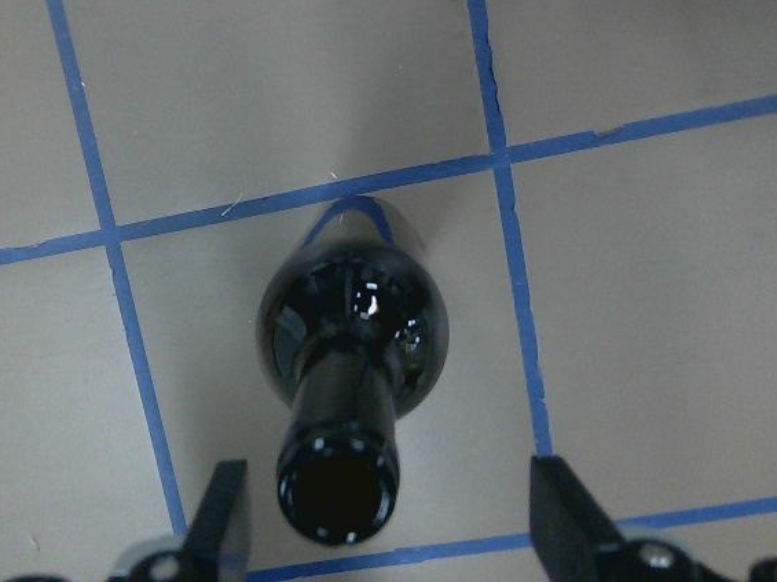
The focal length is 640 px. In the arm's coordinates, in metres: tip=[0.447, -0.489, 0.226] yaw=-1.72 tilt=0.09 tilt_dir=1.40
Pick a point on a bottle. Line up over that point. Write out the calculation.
Bottle: pixel (354, 328)
Where the gripper would land: (387, 486)
Error right in the image ~ -0.011 m
Error up in the image ~ 0.032 m
Image right, in the arm's axes = (cos(yaw), sin(yaw)) = (cos(-1.72), sin(-1.72)) = (-0.149, -0.989)
Image up, in the arm's axes = (-sin(yaw), cos(yaw)) = (0.989, -0.149)
Move = error right * image right + error up * image up = -0.011 * (-0.149, -0.989) + 0.032 * (0.989, -0.149) = (0.033, 0.006) m
Target = tip + move = (0.447, -0.489) + (0.033, 0.006) = (0.480, -0.483) m
Distance to move = sqrt(0.033**2 + 0.006**2) = 0.034 m
Lined up before the move (within 0.02 m)? 0.034 >= 0.02, so no
